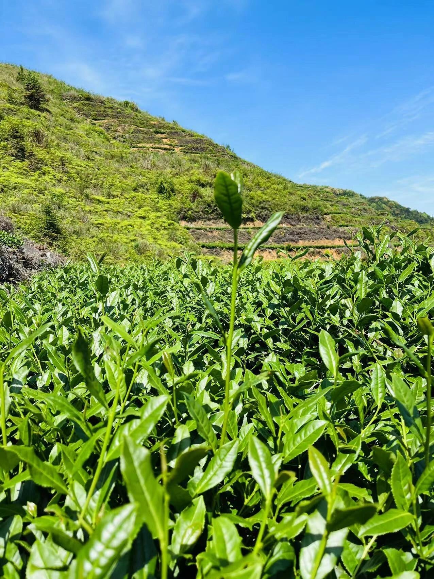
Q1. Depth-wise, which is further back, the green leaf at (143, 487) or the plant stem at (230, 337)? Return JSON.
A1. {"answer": "plant stem"}

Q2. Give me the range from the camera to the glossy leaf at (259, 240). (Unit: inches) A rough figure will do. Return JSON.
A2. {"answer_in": 11}

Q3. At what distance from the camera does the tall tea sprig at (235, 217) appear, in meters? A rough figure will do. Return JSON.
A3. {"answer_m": 0.27}

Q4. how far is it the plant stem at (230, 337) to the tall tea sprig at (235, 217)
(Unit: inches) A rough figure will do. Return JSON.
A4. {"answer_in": 3}

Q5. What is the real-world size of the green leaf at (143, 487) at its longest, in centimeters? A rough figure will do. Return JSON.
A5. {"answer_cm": 5}

